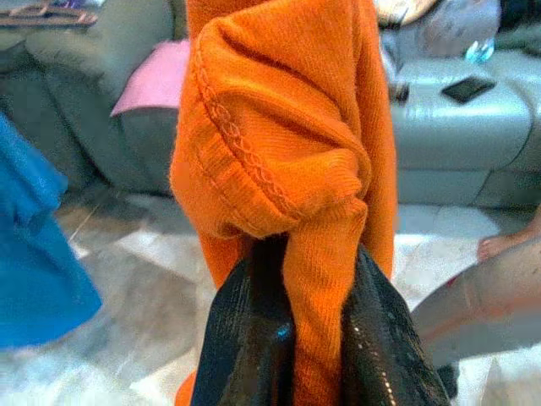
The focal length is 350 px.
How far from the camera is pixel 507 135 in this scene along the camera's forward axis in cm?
93.2

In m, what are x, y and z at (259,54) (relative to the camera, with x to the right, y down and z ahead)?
(-0.002, -0.028, 0.064)

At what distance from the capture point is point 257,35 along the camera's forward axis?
63 millimetres

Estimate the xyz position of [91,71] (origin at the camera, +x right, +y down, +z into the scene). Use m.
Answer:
(-0.454, -0.327, 0.846)

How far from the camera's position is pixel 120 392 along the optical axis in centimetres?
78.2

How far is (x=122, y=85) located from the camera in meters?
0.894

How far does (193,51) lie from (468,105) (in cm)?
105.0

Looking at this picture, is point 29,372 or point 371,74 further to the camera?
point 29,372

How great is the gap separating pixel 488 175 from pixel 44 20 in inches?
52.77

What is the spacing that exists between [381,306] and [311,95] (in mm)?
41

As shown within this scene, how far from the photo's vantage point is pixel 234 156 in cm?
6.2

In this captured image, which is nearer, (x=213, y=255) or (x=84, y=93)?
(x=213, y=255)

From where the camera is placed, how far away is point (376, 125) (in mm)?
91

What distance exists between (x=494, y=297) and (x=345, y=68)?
376 mm

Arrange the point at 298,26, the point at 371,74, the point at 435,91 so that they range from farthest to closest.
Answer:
1. the point at 435,91
2. the point at 371,74
3. the point at 298,26

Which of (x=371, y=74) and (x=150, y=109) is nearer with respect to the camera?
(x=371, y=74)

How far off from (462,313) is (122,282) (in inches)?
34.79

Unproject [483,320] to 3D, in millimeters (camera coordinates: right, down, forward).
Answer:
(228, 129, 365)

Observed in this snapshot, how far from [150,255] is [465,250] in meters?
0.986

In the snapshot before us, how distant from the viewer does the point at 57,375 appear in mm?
808

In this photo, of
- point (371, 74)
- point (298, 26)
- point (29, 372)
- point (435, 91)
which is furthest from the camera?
point (435, 91)

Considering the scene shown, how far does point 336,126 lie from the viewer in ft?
0.212

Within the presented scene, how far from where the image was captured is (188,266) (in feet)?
3.354
